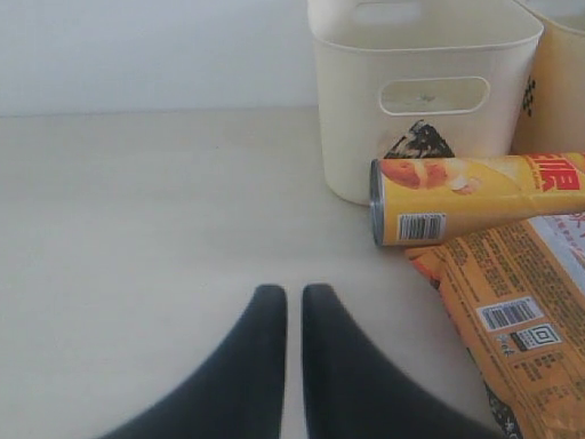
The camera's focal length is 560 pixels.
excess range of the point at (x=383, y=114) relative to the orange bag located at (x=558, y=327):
11 centimeters
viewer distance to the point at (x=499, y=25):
50 centimeters
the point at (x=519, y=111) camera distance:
46 centimeters
